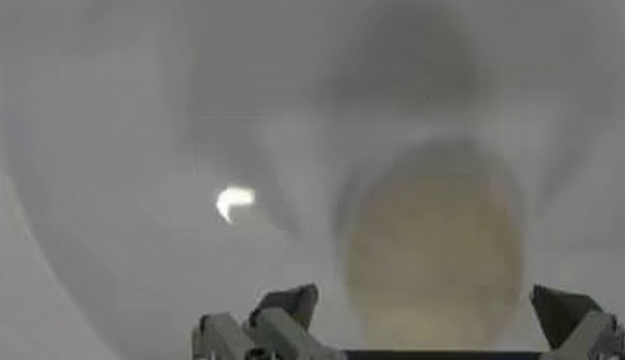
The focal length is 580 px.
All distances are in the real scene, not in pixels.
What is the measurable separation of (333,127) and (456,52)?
0.066 meters

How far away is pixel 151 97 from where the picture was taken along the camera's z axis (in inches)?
10.25

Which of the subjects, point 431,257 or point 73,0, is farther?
point 431,257

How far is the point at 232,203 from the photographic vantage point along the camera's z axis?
27.0 centimetres

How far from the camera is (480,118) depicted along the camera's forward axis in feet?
0.855

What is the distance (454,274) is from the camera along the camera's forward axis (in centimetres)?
27.0

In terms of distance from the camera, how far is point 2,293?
27.8cm

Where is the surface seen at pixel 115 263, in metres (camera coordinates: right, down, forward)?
(-0.087, 0.037, 0.274)

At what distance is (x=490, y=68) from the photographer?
0.842ft

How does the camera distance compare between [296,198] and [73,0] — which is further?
[296,198]

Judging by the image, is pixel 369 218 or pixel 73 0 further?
pixel 369 218

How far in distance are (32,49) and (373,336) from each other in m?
0.191

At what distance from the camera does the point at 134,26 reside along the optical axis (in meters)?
0.252

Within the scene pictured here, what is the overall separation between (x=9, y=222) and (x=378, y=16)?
186 mm

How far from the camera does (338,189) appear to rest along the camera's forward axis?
26.8 centimetres

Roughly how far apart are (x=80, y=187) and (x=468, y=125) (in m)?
0.174

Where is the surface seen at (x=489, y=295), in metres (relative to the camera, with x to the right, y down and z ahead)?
(0.086, 0.056, 0.272)

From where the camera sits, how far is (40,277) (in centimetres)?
27.7

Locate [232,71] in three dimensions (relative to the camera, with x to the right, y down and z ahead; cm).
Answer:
(-3.4, -4.8, 25.9)

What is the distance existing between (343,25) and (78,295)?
16.9 cm

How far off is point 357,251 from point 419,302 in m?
0.039
